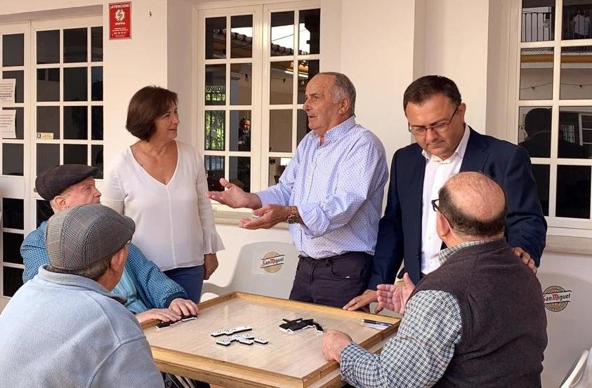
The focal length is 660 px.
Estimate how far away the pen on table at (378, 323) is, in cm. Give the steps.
Opposite edges: (361, 321), (391, 325)
Actual size ≈ 11.1 cm
Size in pixels = √((391 − 361)² + (325 − 321)²) = 30 px
Depth = focal length × actual size ÷ size in pixels = 660 × 11.1 ÷ 30 = 244.2 cm
